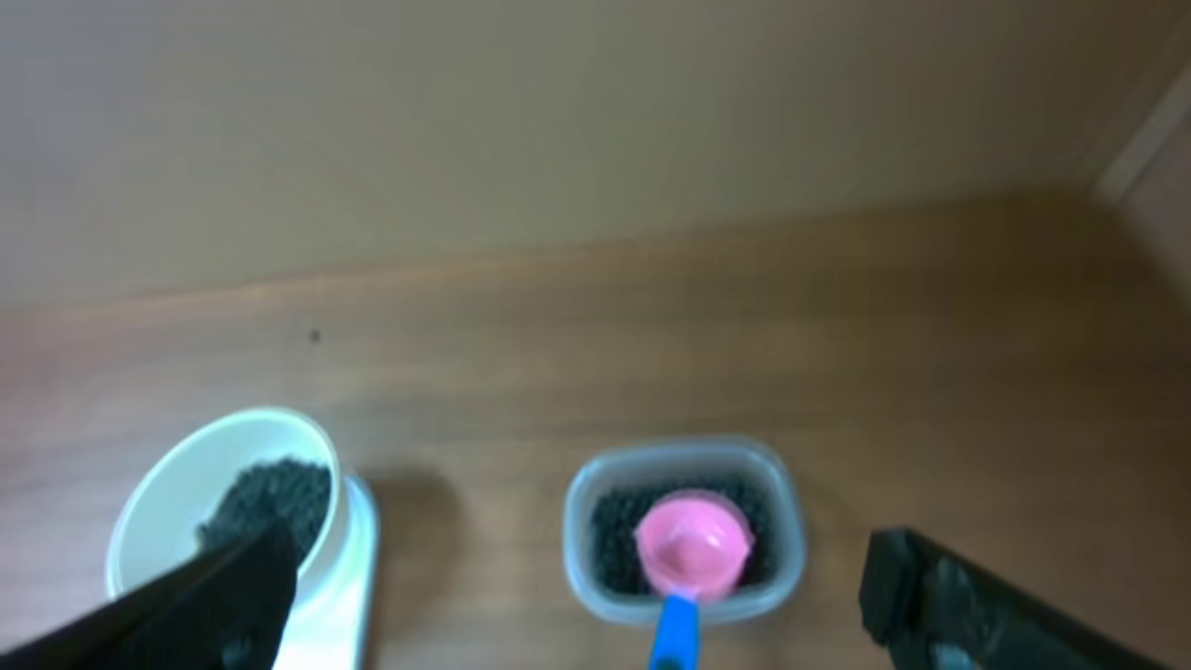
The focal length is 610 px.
From the image, the width of the pink scoop at <693, 531> is estimated at three inches.
Measured from the camera, the white bowl at <267, 434> is nineteen inches away.
From where the picture was taken, the pink scoop at <693, 531> is about eighteen inches away.
